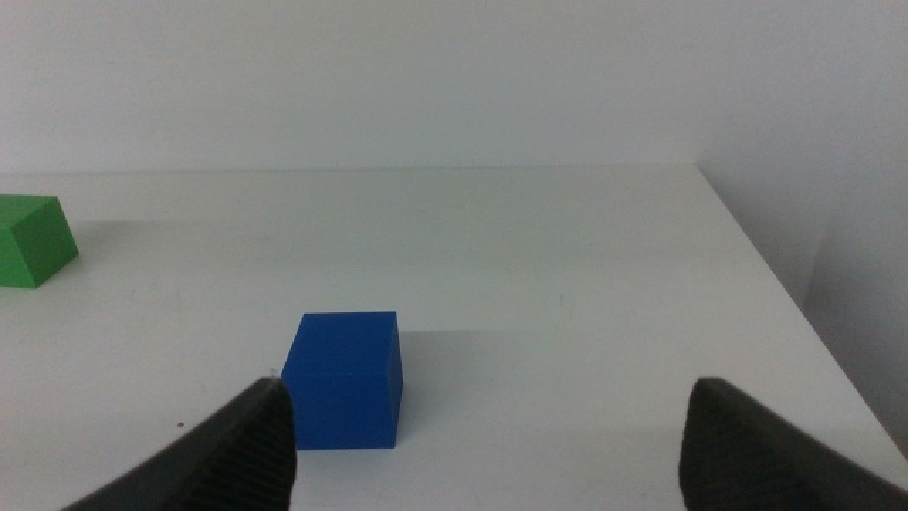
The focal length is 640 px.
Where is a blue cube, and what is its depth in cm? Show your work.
Location: (342, 375)
Edges: (340, 312), (343, 447)
Apparent size = √((343 - 340)² + (447 - 312)²) = 135 px
Physical size ≈ 6.6 cm
Depth = focal length · physical size / apparent size = 640 · 6.6 / 135 = 31.3 cm
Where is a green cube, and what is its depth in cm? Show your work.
Location: (39, 249)
Edges: (39, 196), (39, 284)
Apparent size = 284 - 196 = 88 px
Physical size ≈ 6.4 cm
Depth = focal length · physical size / apparent size = 640 · 6.4 / 88 = 46.5 cm
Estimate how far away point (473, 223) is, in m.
0.526
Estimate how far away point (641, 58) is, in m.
0.572
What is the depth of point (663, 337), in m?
0.387
